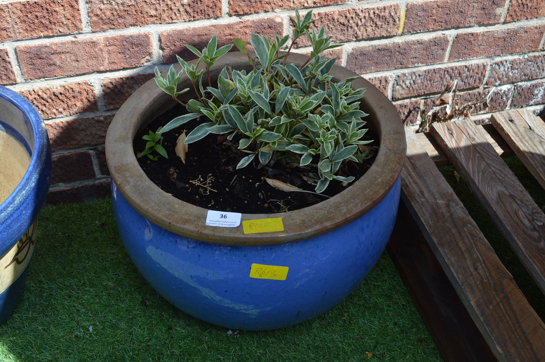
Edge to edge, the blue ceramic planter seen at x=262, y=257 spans 37 centimetres.
